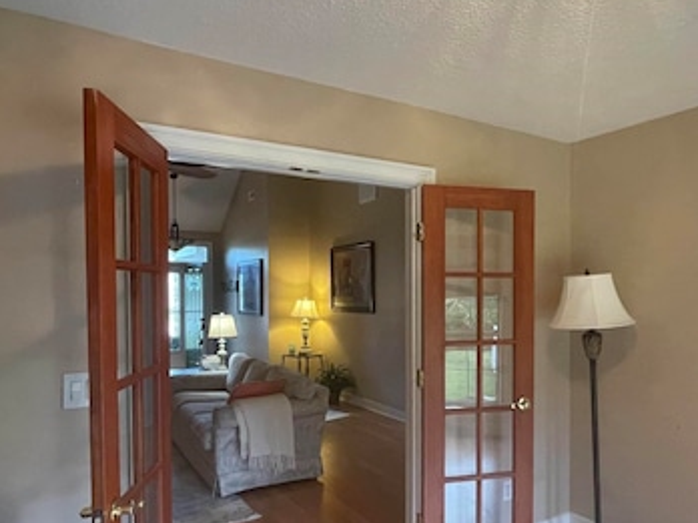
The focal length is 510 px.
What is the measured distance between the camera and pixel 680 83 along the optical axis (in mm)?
2271

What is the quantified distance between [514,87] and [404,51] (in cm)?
63

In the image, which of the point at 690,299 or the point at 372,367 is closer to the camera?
the point at 690,299

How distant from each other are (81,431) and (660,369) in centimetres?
272

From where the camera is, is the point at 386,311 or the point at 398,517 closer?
the point at 398,517

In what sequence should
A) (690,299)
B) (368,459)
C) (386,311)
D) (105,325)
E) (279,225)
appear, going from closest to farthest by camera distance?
(105,325) < (690,299) < (368,459) < (386,311) < (279,225)

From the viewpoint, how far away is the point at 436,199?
2.59m

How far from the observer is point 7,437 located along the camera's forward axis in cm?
176

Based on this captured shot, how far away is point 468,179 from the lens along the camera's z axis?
2.80 m

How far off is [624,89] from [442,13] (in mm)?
1130

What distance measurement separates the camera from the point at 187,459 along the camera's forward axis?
4.56 metres

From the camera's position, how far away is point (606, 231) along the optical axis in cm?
291

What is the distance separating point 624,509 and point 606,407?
0.58m

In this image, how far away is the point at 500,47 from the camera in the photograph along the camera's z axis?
202cm

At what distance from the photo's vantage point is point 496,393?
2682 mm

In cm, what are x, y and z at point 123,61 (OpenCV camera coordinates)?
(-80, -71, 201)

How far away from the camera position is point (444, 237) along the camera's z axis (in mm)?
2594

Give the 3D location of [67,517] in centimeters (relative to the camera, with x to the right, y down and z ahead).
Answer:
(-96, 89, 182)

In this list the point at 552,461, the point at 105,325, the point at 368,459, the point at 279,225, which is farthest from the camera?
the point at 279,225

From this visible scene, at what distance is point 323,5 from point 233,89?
591mm

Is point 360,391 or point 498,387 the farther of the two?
point 360,391

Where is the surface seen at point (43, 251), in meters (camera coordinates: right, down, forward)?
(-1.01, -0.02, 1.84)

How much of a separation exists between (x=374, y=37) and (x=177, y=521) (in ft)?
10.5
